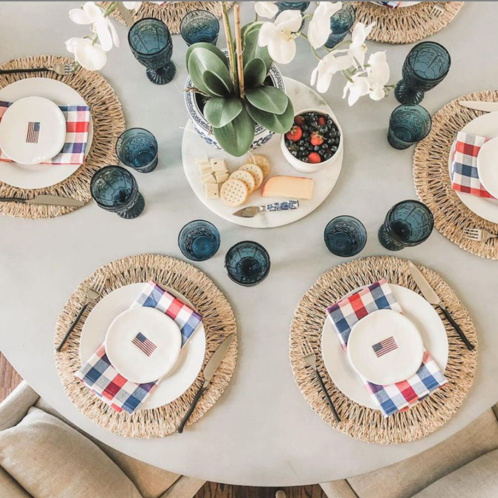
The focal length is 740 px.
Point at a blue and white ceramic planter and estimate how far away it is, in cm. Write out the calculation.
Position in the image: (207, 127)
Opposite edges: (191, 120), (284, 90)
Span in the image = √((284 − 191)² + (120 − 90)²) = 98 px
Physical span ≈ 19.5 cm
Distance from the camera = focal length × physical span / span in the image = 740 × 19.5 / 98 = 147.2 cm
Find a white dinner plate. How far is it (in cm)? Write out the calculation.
Position in the image: (411, 312)
Opposite edges: (329, 374), (438, 315)
Span in the image = √((438 − 329)² + (374 − 315)²) = 124 px
Physical span ≈ 25.7 cm
Distance from the camera = focal length × physical span / span in the image = 740 × 25.7 / 124 = 153.4 cm
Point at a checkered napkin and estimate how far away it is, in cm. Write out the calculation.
Position in the image: (390, 391)
Opposite edges: (352, 294), (417, 402)
Span in the image = √((417 − 352)² + (402 − 294)²) = 126 px
Physical span ≈ 26.0 cm
Distance from the camera = focal length × physical span / span in the image = 740 × 26.0 / 126 = 152.7 cm
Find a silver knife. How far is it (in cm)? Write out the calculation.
Position in the image: (208, 376)
Opposite edges: (178, 432), (231, 333)
Span in the image = √((231 − 178)² + (432 − 333)²) = 112 px
Physical span ≈ 23.4 cm
Distance from the camera = focal length × physical span / span in the image = 740 × 23.4 / 112 = 154.6 cm
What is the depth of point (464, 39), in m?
1.69
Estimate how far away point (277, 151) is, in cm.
162.9
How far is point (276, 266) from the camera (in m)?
1.60
